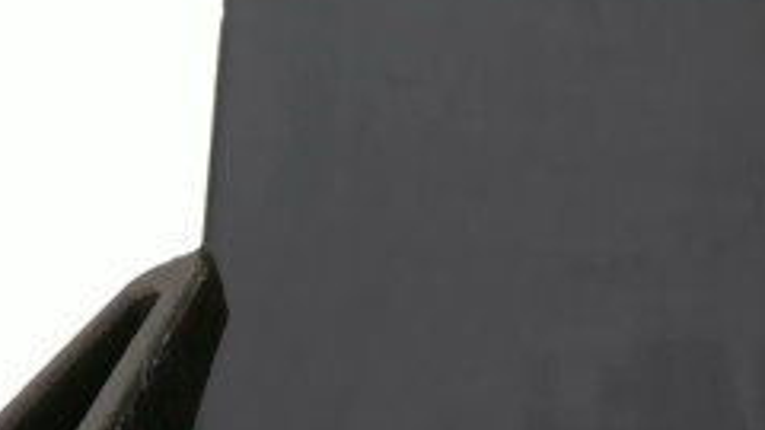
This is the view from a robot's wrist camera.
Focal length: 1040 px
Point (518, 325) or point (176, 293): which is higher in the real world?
point (176, 293)
